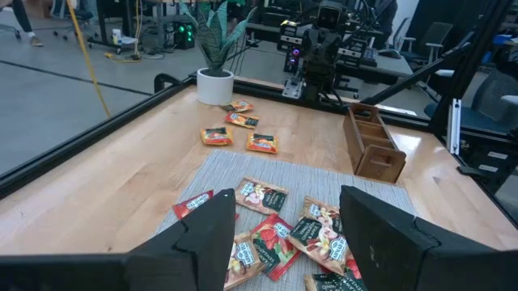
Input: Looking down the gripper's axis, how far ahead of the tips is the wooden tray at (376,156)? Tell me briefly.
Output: About 32.9 centimeters along the axis.
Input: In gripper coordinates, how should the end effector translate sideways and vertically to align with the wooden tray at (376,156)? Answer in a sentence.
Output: To line the gripper up with the wooden tray at (376,156) in its own frame, it should move 19.0 centimeters to the right and 11.4 centimeters down.
